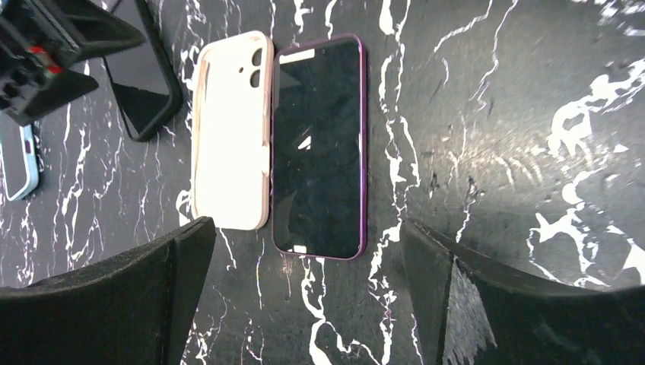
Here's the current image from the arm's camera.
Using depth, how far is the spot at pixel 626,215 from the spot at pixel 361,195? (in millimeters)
Taking depth into account, the spot at pixel 626,215 and the spot at pixel 361,195 are 131 mm apart.
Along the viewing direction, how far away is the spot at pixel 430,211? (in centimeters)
The estimated depth of the spot at pixel 430,211 from the camera is 20 cm.
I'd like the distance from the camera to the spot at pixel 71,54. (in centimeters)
Measured from the camera, the spot at pixel 71,54 is 23 cm away.
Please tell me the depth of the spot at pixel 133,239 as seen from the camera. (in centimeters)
Looking through the camera, the spot at pixel 133,239 is about 33 cm away.
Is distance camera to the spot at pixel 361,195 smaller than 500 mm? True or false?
True
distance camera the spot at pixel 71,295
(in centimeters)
From the lens, the spot at pixel 71,295 is about 6 cm away.
